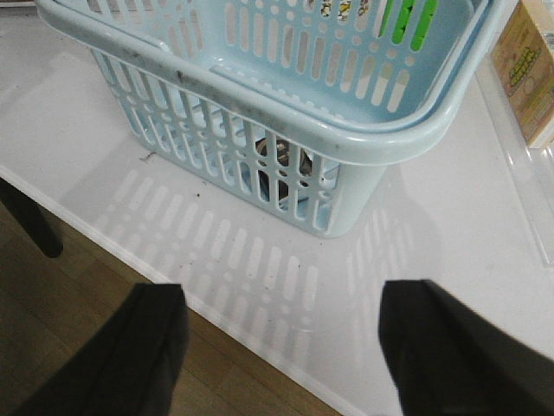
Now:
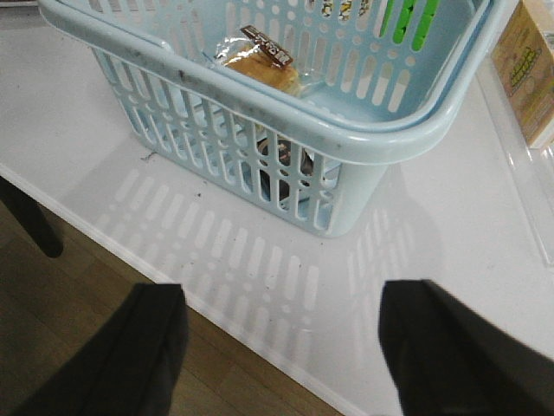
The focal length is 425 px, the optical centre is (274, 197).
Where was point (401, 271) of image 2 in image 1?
[400, 272]
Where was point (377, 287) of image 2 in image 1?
[377, 287]
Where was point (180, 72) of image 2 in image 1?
[178, 73]
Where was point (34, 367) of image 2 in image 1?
[33, 367]
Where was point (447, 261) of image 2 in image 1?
[447, 261]
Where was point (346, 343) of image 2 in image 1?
[345, 344]
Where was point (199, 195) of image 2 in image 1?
[198, 195]
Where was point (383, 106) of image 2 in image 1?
[382, 106]
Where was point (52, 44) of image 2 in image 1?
[51, 44]
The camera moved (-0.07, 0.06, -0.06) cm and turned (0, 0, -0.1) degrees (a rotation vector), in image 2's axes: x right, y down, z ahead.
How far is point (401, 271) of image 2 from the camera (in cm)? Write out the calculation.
Match in image 1: (400, 272)
Lens distortion: small
Corrected for the turn = (400, 272) rotated by (0, 0, 0.1) degrees = (400, 272)
Disparity in x = 400 - 401 = -1 px, too small to triangulate
Depth by eye ≈ 39.6 cm
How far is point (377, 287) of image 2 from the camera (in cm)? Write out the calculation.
Match in image 1: (377, 287)
Lens distortion: small
Corrected for the turn = (377, 287) rotated by (0, 0, 0.1) degrees = (377, 287)
Disparity in x = 377 - 377 = 0 px, too small to triangulate
Depth by eye ≈ 38.6 cm
